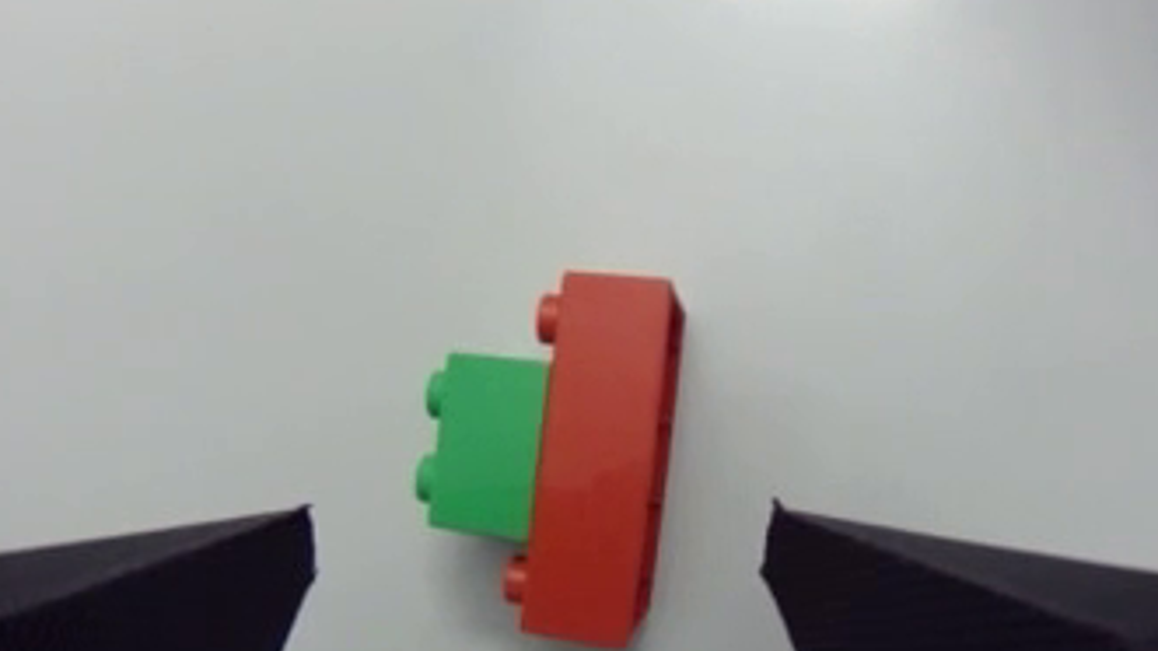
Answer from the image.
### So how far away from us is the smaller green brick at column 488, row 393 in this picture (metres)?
0.136 metres

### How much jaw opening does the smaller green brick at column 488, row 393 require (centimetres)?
1.7 centimetres

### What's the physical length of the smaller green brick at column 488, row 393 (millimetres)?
30 millimetres

